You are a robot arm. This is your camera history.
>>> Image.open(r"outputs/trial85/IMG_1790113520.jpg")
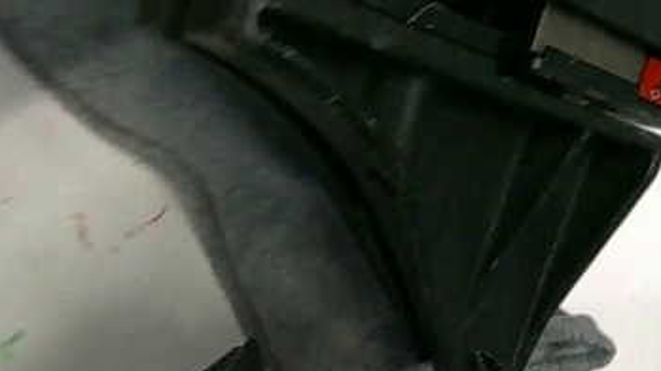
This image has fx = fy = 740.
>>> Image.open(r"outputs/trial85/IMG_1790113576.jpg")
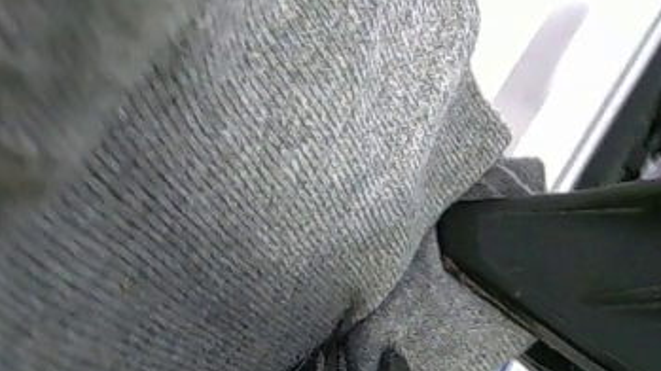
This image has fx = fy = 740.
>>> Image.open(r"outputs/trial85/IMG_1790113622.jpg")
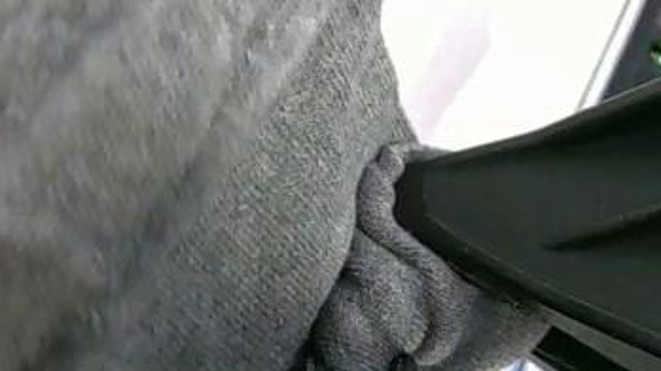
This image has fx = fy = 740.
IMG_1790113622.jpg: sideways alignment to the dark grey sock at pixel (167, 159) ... 0.024 metres to the left
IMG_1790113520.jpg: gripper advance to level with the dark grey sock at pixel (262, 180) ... 0.061 metres
